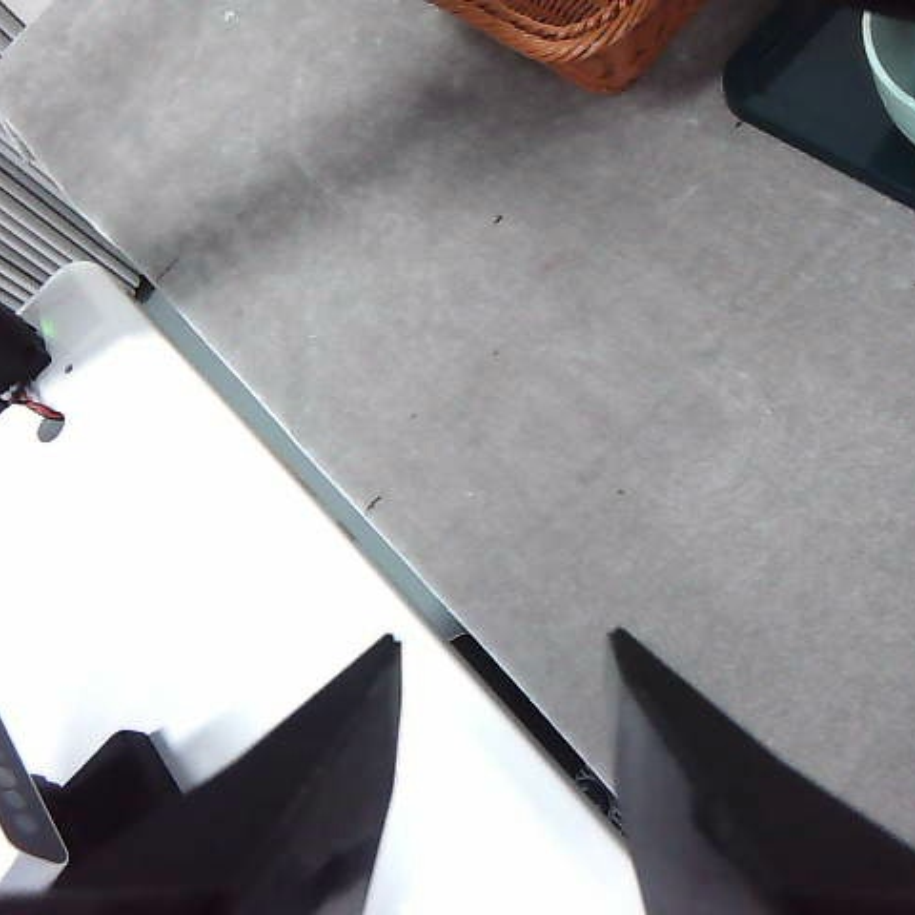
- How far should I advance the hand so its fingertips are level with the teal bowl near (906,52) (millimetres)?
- Approximately 285 millimetres.
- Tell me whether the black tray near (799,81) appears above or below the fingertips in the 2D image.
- In the 2D image, the black tray near (799,81) is above the fingertips.
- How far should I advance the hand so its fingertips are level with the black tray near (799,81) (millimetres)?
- Approximately 329 millimetres.
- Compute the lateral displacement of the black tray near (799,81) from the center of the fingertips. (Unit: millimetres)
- 138 millimetres right to line up with the black tray near (799,81).
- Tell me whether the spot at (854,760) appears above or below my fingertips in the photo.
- The spot at (854,760) appears below the fingertips in the photo.
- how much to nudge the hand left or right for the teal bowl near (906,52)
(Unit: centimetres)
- Estimate: 16.7 centimetres right.
